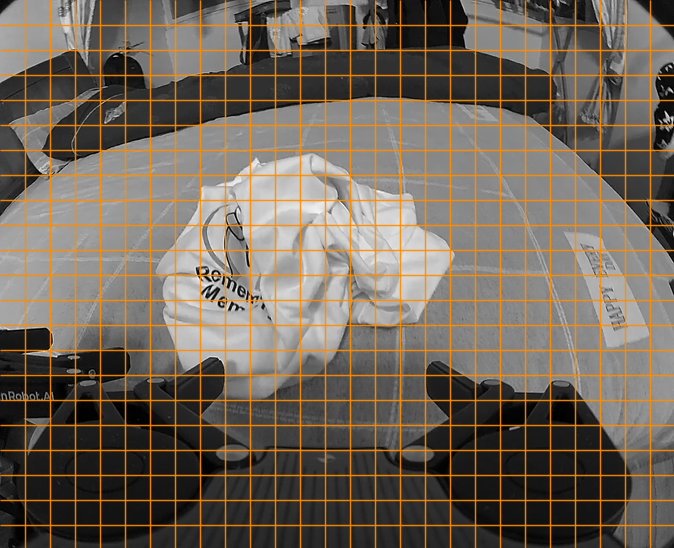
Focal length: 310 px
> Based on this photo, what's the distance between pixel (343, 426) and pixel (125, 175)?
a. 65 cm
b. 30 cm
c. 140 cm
a.
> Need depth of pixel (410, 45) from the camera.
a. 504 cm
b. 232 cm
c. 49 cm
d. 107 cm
d.
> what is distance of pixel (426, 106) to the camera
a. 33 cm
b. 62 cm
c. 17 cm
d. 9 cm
b.
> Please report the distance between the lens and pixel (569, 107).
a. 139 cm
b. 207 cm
a.
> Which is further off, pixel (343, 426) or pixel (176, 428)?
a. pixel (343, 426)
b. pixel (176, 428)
a.
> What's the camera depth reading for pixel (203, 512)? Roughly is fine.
4 cm
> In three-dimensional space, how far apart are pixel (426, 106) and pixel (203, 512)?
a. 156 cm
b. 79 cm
b.
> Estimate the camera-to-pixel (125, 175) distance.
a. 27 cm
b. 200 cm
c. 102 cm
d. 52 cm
d.
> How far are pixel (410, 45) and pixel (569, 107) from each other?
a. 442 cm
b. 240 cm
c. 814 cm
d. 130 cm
d.
